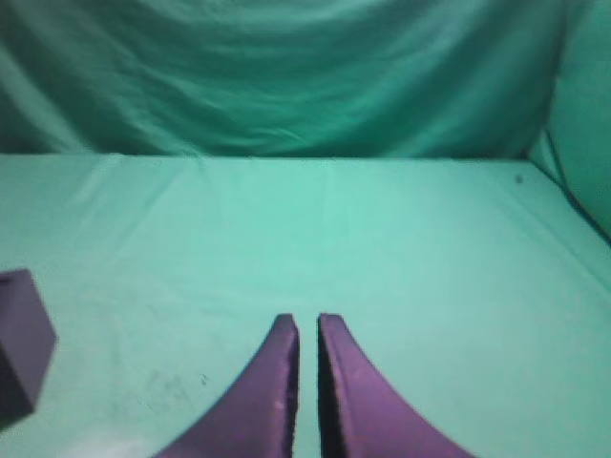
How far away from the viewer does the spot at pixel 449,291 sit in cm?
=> Around 44.8 centimetres.
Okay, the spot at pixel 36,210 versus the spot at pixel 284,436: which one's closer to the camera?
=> The spot at pixel 284,436.
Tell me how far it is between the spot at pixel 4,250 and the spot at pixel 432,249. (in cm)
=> Around 49.3 centimetres.
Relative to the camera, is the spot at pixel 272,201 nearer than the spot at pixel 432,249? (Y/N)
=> N.
